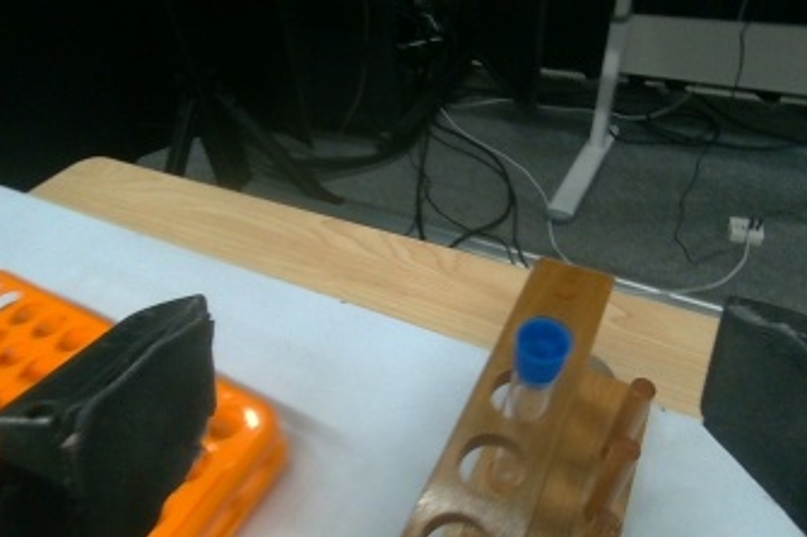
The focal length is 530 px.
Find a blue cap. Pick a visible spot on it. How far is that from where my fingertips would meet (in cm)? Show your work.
Where the fingertips would meet: pixel (445, 318), depth ≈ 11.2 cm
Blue cap: pixel (545, 343), depth ≈ 15.7 cm
Ahead = object depth - fingertip depth = 15.7 - 11.2 = 4.5 cm
Right of the fingertips ≈ 3.4 cm
Down from the fingertips ≈ 1.0 cm
Straight-line distance = √(ahead² + right² + down²) = √(4.5² + 3.4² + 1.0²) = 5.7 cm
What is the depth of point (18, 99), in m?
1.082
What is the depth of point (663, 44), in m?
1.337
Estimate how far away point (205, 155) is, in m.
1.680
